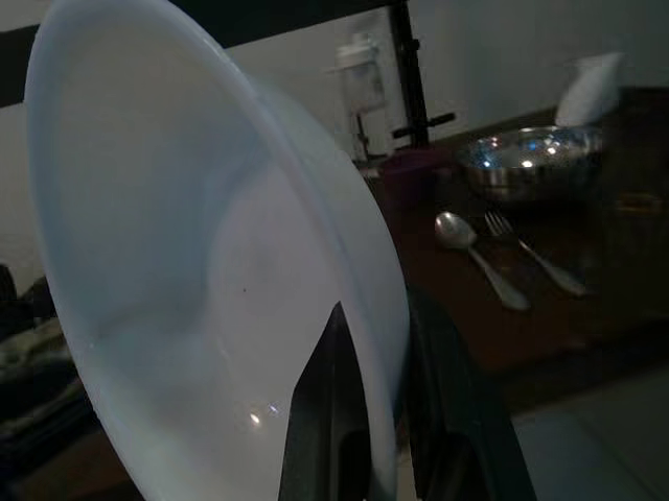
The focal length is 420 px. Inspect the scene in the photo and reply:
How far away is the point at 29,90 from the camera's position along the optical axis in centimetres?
10.8

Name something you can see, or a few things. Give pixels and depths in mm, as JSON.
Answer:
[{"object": "white plate", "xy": [167, 270], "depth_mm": 165}, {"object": "spoon", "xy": [477, 255], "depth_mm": 440}]

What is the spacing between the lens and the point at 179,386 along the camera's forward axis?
0.158m

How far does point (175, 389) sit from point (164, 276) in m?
0.043

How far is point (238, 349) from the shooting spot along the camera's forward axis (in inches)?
6.07

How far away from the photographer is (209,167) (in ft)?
0.444

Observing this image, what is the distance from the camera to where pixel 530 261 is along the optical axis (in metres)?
0.404

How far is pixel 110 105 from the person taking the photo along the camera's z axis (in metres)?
0.116

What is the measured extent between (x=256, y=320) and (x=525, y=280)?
30.3 centimetres

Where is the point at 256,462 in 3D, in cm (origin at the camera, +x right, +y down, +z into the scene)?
(-2.6, 7.2, 14.1)

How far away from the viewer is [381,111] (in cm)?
75.1

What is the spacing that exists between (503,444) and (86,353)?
15.2 cm

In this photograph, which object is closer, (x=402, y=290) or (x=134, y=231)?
(x=402, y=290)

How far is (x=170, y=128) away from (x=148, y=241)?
5.3 cm

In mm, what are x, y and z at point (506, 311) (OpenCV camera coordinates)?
(140, 53, 350)

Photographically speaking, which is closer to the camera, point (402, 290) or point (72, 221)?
point (402, 290)

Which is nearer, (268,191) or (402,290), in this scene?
(402,290)

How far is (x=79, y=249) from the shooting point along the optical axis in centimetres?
15.3
